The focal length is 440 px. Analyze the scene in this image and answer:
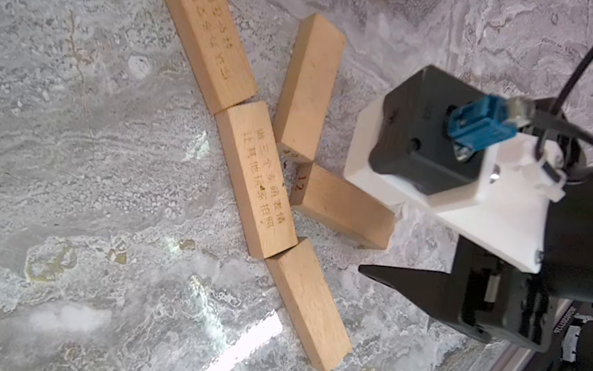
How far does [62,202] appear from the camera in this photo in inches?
7.50

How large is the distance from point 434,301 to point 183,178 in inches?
5.39

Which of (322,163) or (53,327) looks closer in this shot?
(53,327)

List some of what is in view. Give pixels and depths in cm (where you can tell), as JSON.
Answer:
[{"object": "white bracket", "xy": [494, 202]}, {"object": "blue plug", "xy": [480, 124], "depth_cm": 14.6}]

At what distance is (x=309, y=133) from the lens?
0.261 metres

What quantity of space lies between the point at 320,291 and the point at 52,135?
0.157 meters

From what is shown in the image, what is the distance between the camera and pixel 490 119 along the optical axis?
143 mm

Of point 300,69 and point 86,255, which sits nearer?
point 86,255

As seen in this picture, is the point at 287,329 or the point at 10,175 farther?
the point at 287,329

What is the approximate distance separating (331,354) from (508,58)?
0.302m

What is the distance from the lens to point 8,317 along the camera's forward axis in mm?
172

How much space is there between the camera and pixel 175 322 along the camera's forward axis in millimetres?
216

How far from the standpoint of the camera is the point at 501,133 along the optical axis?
14.5 cm

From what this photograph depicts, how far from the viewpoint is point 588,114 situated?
521 mm

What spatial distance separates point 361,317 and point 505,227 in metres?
0.137

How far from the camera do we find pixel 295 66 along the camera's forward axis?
0.870 ft

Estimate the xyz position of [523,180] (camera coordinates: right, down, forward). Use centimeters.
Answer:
(8.6, 0.0, 17.8)

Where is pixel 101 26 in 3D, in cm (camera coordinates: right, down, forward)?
(-8.9, -6.5, 20.9)
